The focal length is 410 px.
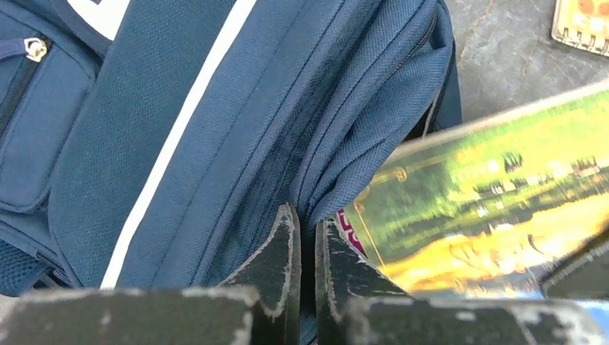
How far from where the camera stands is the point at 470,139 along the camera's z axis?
202 millimetres

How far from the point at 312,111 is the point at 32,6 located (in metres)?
0.239

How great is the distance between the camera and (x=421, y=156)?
0.687 feet

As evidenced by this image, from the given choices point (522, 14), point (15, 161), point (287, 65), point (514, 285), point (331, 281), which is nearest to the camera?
point (331, 281)

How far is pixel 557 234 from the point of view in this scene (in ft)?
0.694

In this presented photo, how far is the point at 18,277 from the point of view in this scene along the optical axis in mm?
276

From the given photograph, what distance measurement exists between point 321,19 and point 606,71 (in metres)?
0.355

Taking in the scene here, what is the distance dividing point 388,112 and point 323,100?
0.080ft

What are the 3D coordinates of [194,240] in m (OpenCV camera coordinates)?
(-0.043, 0.026, 0.160)

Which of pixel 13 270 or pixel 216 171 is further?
pixel 13 270

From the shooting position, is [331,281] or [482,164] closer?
[331,281]

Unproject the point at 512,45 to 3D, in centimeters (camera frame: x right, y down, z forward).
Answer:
(19.4, -11.9, 37.0)

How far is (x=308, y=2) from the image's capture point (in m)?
0.149

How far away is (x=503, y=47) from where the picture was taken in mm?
370

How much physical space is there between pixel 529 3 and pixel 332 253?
0.391 meters

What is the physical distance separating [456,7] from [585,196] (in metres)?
0.243

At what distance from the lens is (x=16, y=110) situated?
0.270 m

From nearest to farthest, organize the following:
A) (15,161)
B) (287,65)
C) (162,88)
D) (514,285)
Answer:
(287,65)
(162,88)
(514,285)
(15,161)

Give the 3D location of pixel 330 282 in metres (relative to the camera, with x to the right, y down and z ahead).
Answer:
(0.005, 0.022, 0.082)

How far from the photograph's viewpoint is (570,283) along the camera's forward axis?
0.213 meters

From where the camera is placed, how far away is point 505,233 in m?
0.217

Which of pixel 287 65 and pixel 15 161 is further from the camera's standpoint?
pixel 15 161

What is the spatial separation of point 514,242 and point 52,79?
30.3cm
